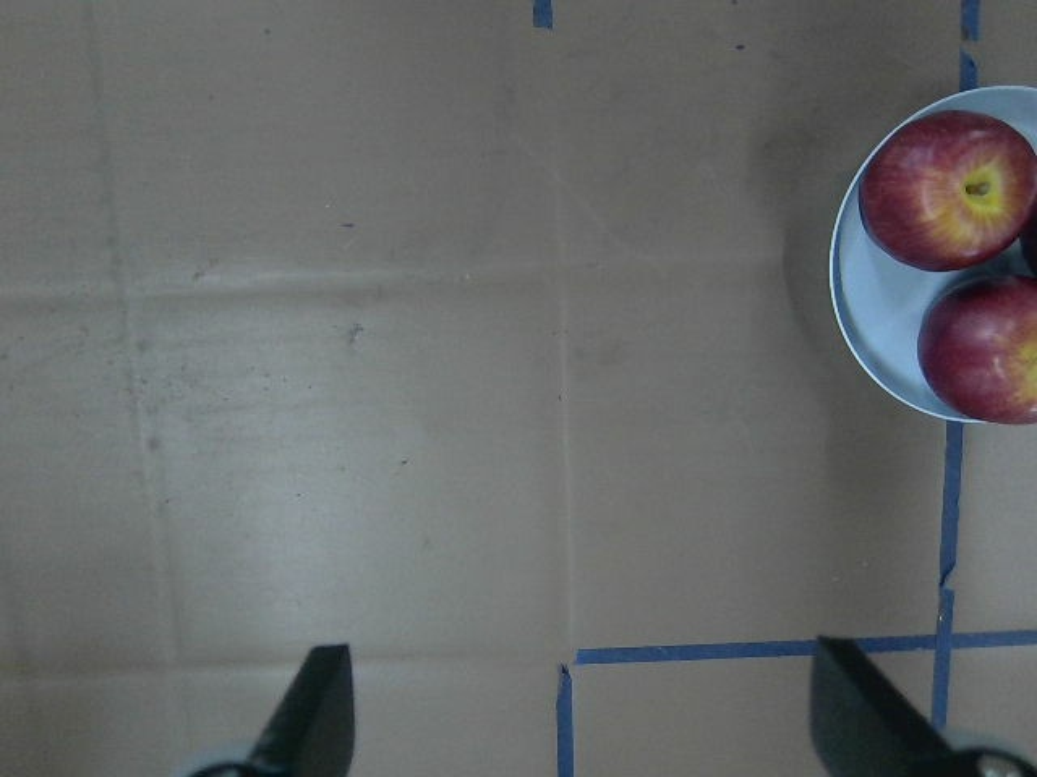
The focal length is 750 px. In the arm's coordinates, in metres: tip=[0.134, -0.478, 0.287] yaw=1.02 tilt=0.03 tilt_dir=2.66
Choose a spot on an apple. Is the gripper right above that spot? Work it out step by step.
Apple: at (948, 186)
Going straight down, the gripper lands at: (544, 446)
Error right in the image: about 0.193 m
Error up in the image: about 0.131 m
Image right, in the arm's axes = (cos(yaw), sin(yaw)) = (cos(1.02), sin(1.02)) = (0.523, 0.852)
Image up, in the arm's axes = (-sin(yaw), cos(yaw)) = (-0.852, 0.523)
Move = error right * image right + error up * image up = 0.193 * (0.523, 0.852) + 0.131 * (-0.852, 0.523) = (-0.011, 0.233) m
New position = tip + move = (0.134, -0.478) + (-0.011, 0.233) = (0.123, -0.245) m
Length of the move = sqrt((-0.011)^2 + 0.233^2) = 0.233 m
Lined up (within 0.02 m)? 0.233 >= 0.02, so no
